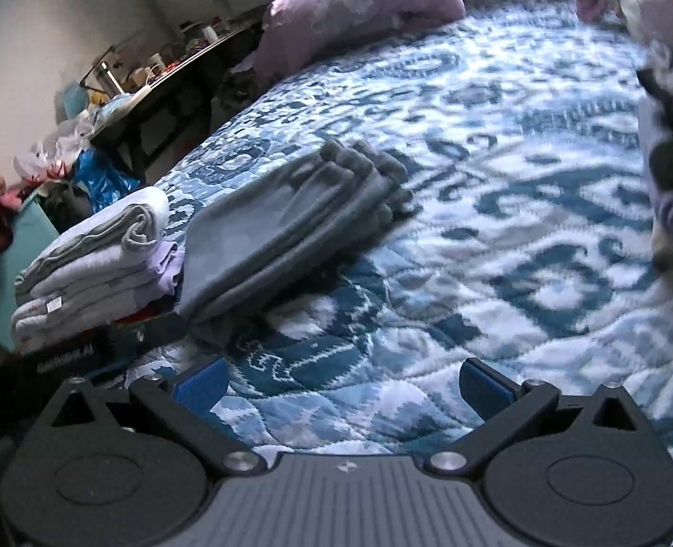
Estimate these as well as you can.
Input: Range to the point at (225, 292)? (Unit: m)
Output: 0.280 metres
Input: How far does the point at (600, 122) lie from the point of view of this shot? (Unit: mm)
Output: 298 millimetres
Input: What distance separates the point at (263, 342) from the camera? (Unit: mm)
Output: 289 millimetres
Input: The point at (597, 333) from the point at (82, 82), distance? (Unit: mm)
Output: 1809 millimetres
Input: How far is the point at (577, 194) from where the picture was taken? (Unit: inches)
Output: 9.8 inches
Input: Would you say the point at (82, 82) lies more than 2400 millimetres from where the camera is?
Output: Nope
